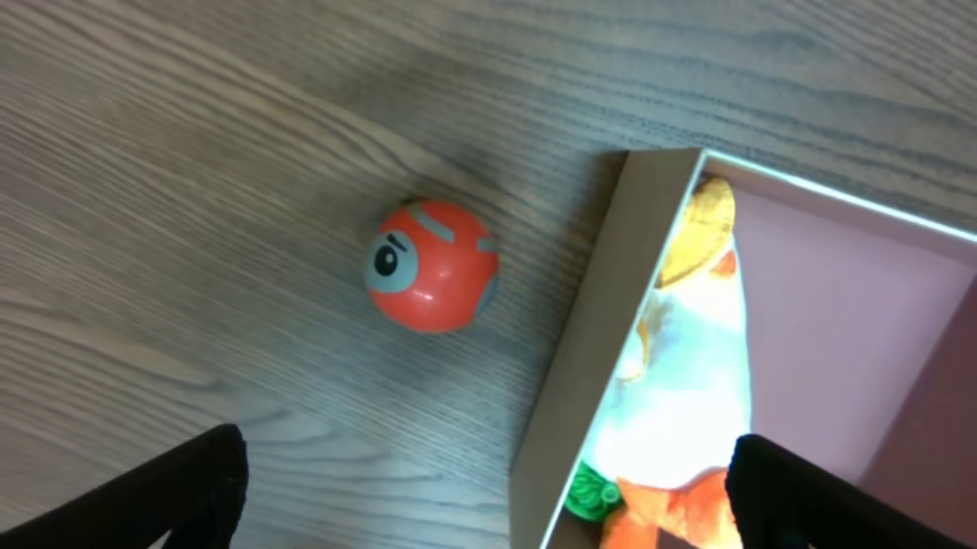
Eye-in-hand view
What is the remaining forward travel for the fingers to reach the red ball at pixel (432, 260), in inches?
about 4.3 inches

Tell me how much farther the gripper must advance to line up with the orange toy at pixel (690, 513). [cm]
about 6.4 centimetres

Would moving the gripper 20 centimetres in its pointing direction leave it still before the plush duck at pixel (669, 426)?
no

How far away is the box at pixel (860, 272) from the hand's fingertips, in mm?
about 245 millimetres

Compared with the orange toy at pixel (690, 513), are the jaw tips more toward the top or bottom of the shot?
top

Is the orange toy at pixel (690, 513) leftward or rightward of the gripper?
right

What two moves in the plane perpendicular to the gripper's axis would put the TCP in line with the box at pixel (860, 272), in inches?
7.4 inches to the right / 1.4 inches down

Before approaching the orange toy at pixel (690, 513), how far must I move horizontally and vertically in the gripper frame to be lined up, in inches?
3.2 inches to the right / 3.9 inches down

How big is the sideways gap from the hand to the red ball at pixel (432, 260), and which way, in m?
0.022 metres to the left

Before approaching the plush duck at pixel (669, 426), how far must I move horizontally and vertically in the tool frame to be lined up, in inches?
2.8 inches to the right / 2.6 inches down

